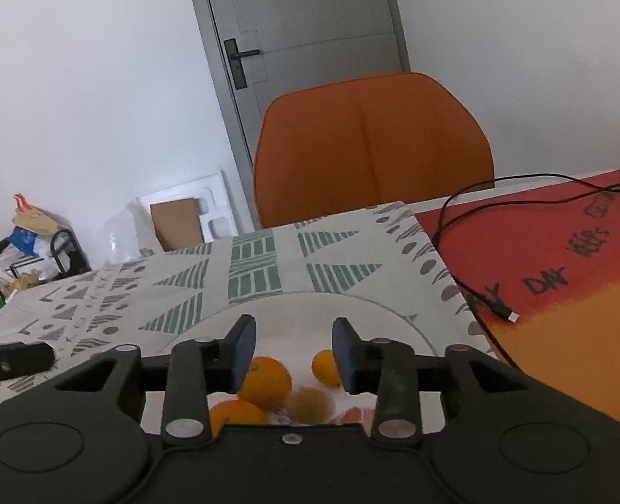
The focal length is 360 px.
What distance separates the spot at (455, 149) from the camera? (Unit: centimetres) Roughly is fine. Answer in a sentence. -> The depth of the spot at (455, 149) is 66 cm.
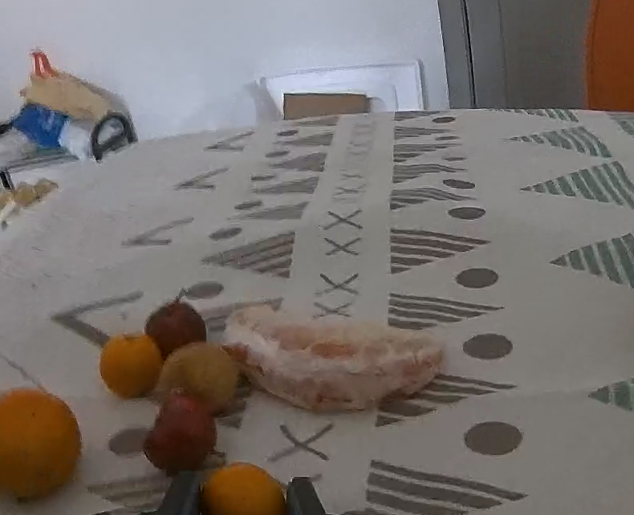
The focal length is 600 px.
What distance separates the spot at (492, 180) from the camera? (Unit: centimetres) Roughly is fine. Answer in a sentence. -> The depth of the spot at (492, 180) is 35 cm.
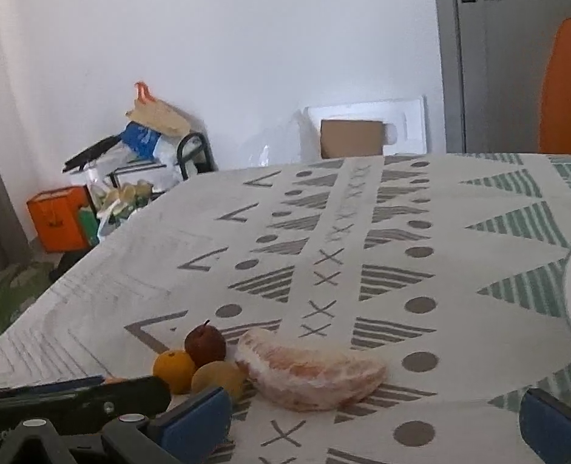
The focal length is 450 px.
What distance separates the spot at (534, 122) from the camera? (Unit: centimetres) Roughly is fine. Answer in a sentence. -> The depth of the spot at (534, 122) is 146 cm.
